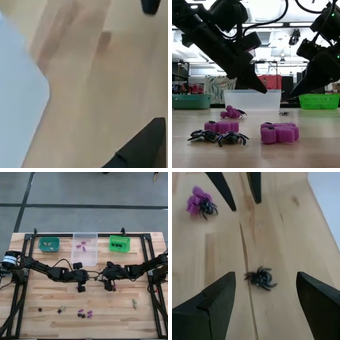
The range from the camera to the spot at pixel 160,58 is 7.4 inches.
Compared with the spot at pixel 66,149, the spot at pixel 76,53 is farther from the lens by 1.4 inches.
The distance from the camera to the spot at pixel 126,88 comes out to 7.4 inches.
